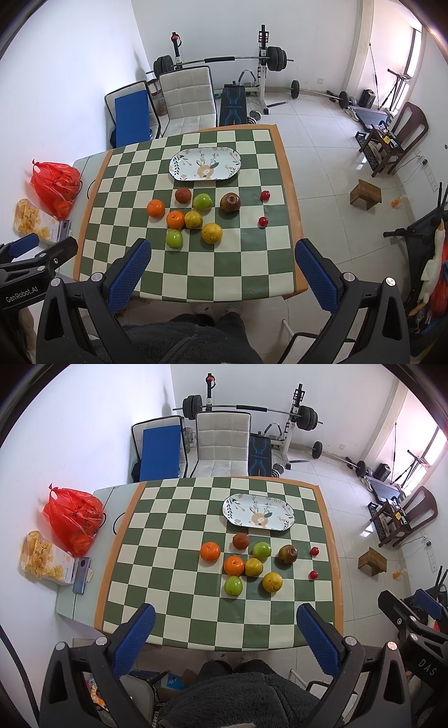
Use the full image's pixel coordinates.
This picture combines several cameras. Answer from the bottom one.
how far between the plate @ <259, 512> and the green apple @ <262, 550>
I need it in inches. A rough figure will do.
roughly 7 inches
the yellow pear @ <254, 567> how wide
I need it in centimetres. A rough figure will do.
Just about 6 centimetres.
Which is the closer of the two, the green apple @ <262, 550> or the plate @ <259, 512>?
The green apple is closest.
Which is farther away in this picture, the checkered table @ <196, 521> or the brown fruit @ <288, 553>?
The checkered table is further.
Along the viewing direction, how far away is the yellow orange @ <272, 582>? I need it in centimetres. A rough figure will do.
49 centimetres from the camera.
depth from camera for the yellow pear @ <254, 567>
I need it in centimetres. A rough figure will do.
That's 51 centimetres.
